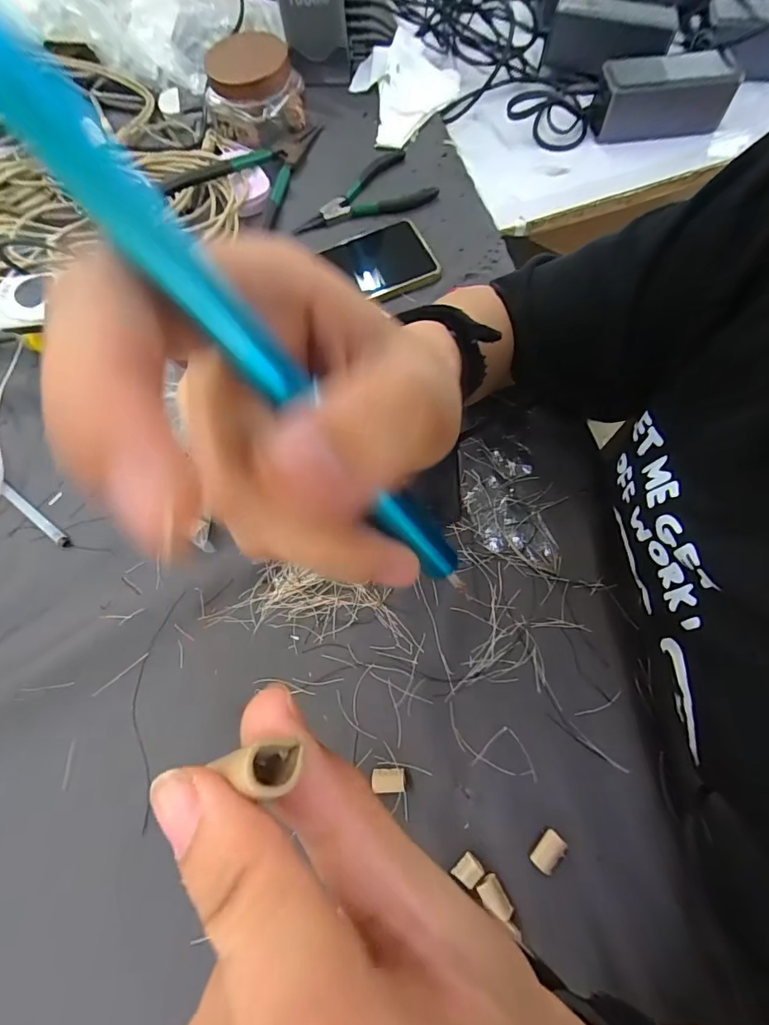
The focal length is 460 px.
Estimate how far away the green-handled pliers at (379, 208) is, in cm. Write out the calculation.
Edge pixels: (293, 232), (438, 195)
True span across the line of sight: about 15.2 cm
Apparent span = sqrt((438 - 293)^2 + (232 - 195)^2) = 150 px
Distance = focal length * true span / apparent span = 460 * 15.2 / 150 = 46.6 cm
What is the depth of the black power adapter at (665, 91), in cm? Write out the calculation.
Edge pixels: (591, 104), (737, 89)
True span across the line of sight: about 15.4 cm
Apparent span = sqrt((737 - 591)^2 + (104 - 89)^2) = 147 px
Distance = focal length * true span / apparent span = 460 * 15.4 / 147 = 48.2 cm
